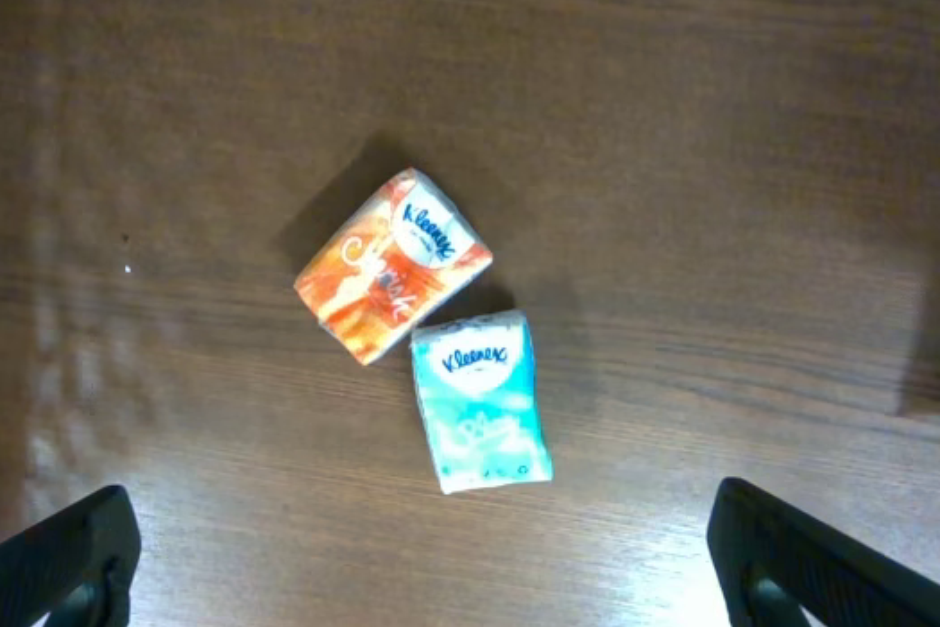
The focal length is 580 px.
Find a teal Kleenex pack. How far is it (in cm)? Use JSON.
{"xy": [471, 353], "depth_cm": 25.2}
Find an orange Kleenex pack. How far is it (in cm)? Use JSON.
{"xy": [403, 255], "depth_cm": 25.1}
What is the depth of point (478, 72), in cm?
25.8
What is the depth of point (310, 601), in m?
0.32
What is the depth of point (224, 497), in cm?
30.7
